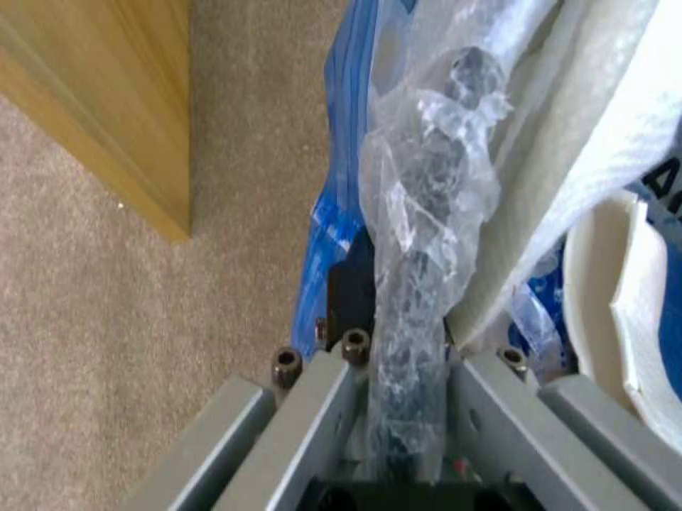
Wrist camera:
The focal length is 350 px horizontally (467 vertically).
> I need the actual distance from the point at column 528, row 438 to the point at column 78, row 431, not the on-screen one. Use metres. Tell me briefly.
I'd say 0.452 meters.
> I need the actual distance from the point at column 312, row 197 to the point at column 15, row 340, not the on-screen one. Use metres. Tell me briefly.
I'd say 0.359 meters.
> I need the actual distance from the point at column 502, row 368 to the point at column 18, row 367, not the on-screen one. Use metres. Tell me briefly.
I'd say 0.502 meters.
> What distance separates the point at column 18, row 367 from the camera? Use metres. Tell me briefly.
Its depth is about 0.383 meters.
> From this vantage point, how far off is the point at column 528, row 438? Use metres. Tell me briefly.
The depth is 0.070 meters.
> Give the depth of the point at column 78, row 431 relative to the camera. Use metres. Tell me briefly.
Roughly 0.369 meters.
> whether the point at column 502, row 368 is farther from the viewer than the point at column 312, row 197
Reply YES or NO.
NO
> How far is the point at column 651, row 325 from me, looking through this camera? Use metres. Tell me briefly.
Somewhere near 0.137 meters.
